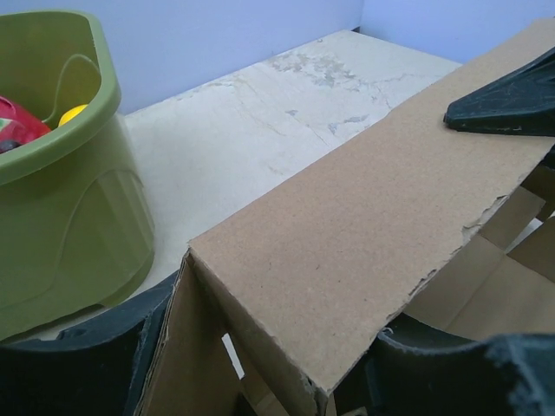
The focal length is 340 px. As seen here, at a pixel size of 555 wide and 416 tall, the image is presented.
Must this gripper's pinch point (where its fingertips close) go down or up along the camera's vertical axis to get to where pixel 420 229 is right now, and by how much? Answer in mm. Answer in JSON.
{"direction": "up", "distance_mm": 19}

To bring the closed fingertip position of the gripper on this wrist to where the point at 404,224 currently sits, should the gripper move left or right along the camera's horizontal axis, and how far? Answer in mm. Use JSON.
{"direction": "right", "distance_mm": 45}

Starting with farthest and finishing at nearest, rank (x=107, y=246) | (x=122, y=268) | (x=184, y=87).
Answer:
(x=184, y=87) > (x=122, y=268) > (x=107, y=246)

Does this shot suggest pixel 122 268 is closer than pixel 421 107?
No

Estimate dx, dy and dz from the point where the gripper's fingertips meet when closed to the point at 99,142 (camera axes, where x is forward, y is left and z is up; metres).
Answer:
(0.052, 0.101, 0.065)

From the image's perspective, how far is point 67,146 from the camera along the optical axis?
0.173 m

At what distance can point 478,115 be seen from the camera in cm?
12.5

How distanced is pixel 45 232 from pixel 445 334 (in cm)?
21.6

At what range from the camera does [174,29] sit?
502 millimetres

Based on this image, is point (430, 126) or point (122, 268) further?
point (122, 268)

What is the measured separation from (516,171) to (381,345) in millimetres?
85

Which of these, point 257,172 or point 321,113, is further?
point 321,113

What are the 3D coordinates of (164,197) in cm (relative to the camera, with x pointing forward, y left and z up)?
(38.2, 13.5, 1.5)

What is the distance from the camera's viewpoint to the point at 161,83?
0.530m

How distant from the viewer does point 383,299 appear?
85 mm

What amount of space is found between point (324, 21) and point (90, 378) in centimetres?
78.4

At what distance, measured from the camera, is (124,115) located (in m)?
0.511

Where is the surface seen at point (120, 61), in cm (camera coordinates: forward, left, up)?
(47.2, 23.0, 21.1)

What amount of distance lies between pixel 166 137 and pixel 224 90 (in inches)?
5.78

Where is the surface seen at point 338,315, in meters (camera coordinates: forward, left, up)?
(0.083, -0.014, -0.026)

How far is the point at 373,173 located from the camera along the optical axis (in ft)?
0.393

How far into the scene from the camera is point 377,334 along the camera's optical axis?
0.242 feet

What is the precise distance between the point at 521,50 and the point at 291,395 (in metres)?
0.200

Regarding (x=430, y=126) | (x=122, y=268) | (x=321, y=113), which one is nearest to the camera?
(x=430, y=126)

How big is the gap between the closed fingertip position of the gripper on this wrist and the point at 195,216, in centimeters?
22.9

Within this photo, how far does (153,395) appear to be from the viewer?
8.3 centimetres

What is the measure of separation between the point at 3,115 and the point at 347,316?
370mm
